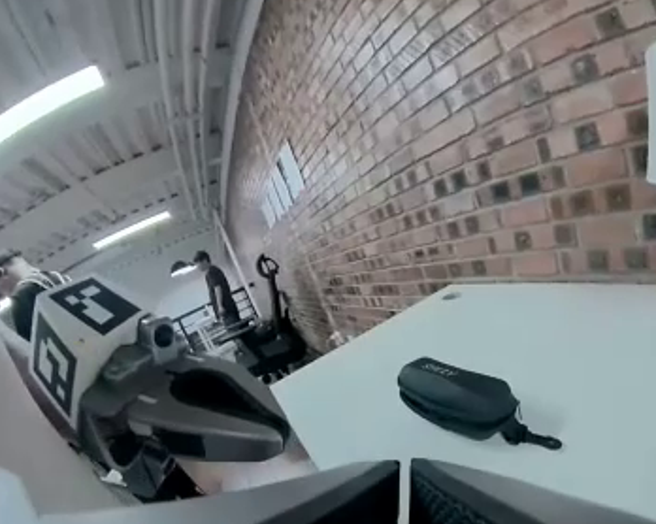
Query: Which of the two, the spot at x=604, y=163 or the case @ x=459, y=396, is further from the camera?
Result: Of the spot at x=604, y=163 and the case @ x=459, y=396, the one with the larger depth is the spot at x=604, y=163.
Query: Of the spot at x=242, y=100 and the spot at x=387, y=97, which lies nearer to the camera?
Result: Between the spot at x=387, y=97 and the spot at x=242, y=100, the nearer to the camera turns out to be the spot at x=387, y=97.
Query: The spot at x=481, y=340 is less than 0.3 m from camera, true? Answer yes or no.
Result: no
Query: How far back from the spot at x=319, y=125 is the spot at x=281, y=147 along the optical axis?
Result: The camera's distance to the spot at x=281, y=147 is greater than its distance to the spot at x=319, y=125 by 0.483 m.
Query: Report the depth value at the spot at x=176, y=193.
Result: The distance between the lens and the spot at x=176, y=193 is 4.096 m.
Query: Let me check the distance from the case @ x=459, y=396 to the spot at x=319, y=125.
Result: The estimated distance from the spot at x=319, y=125 to the case @ x=459, y=396 is 1.243 m.
